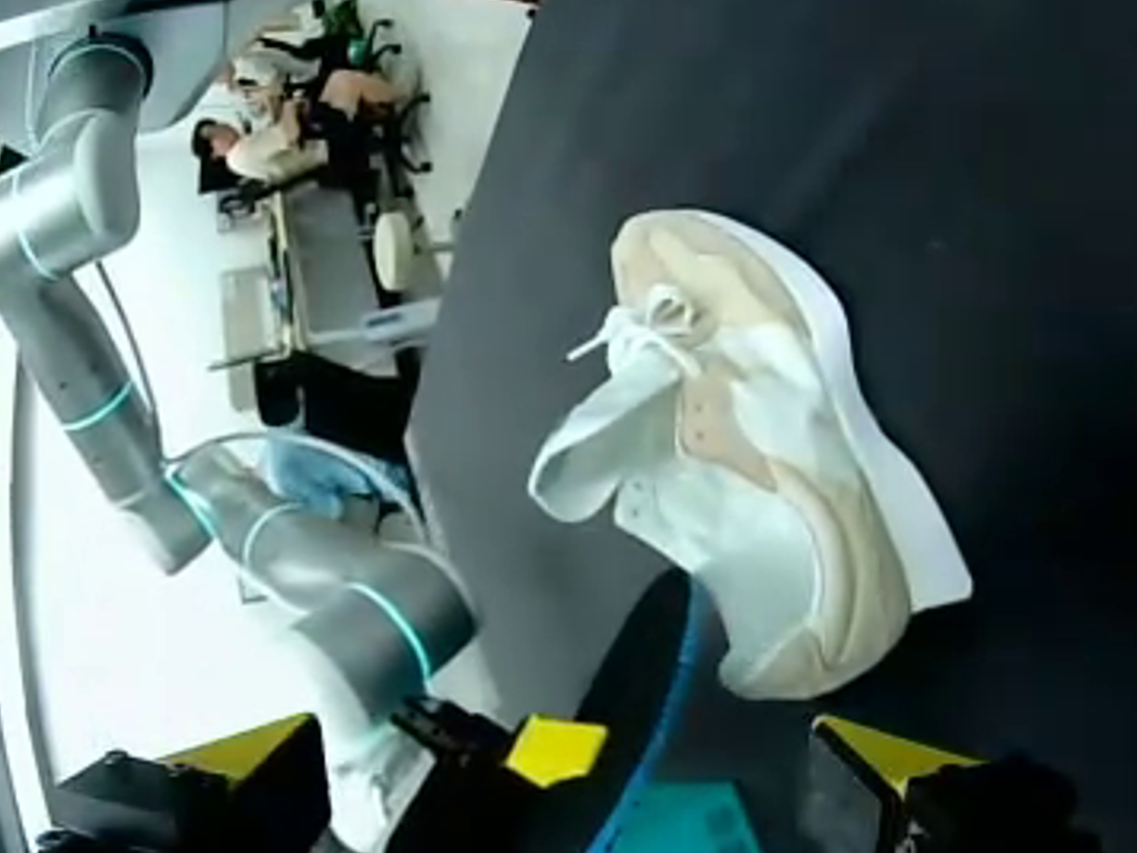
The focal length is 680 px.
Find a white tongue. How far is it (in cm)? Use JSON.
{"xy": [613, 434], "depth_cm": 28.0}
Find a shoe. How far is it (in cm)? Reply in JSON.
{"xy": [734, 440], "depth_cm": 27.5}
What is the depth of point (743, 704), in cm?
45.5
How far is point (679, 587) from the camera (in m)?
0.278
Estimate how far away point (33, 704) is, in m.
2.366
